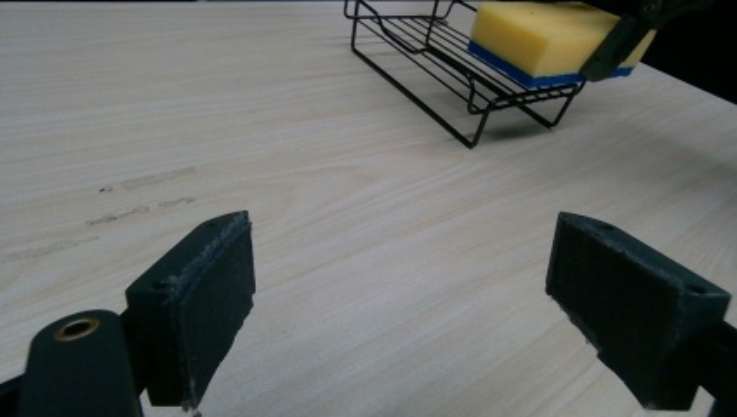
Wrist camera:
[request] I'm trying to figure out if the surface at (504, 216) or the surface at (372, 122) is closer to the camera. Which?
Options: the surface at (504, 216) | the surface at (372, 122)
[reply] the surface at (504, 216)
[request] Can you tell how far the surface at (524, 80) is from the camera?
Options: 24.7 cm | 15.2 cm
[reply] 24.7 cm
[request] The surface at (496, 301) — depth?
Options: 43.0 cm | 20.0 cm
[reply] 20.0 cm
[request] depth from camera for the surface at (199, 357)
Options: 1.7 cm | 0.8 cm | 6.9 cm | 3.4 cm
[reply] 6.9 cm
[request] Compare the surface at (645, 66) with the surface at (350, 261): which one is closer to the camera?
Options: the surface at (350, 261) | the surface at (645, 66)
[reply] the surface at (350, 261)
